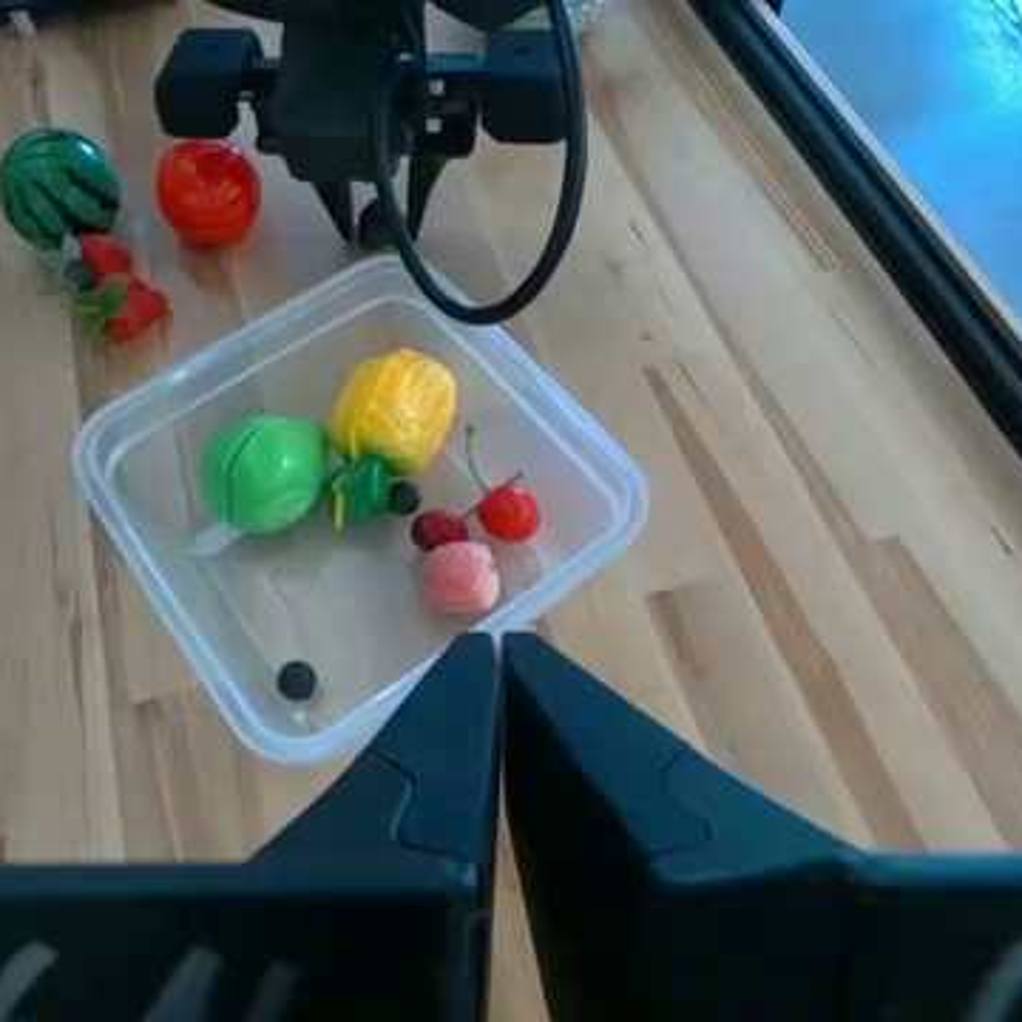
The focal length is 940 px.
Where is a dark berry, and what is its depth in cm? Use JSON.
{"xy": [296, 682], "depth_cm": 36.6}
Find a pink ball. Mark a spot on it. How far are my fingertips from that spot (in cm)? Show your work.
Where the fingertips would meet: pixel (504, 674), depth ≈ 10.9 cm
Pink ball: pixel (461, 566), depth ≈ 37.4 cm
Forward = object depth - fingertip depth = 37.4 - 10.9 = 26.5 cm
Right of the fingertips ≈ 0.8 cm
Down from the fingertips ≈ 0.2 cm
Total distance = √(forward² + right² + down²) = √(26.5² + 0.8² + 0.2²) = 26.5 cm
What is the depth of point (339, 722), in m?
0.366
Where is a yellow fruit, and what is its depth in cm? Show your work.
Pixel: (396, 401)
Edge pixels: (341, 389), (447, 429)
Span in the image = √((447 - 341)² + (429 - 389)²) = 113 px
Physical span ≈ 4.8 cm
Depth = focal length · physical span / span in the image = 940 · 4.8 / 113 = 39.9 cm
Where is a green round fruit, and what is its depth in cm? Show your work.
Pixel: (55, 174)
Edge pixels: (1, 205), (113, 165)
Span in the image = √((113 - 1)² + (205 - 165)²) = 119 px
Physical span ≈ 5.8 cm
Depth = focal length · physical span / span in the image = 940 · 5.8 / 119 = 45.8 cm
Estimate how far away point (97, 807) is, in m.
0.354
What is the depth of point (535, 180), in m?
0.506
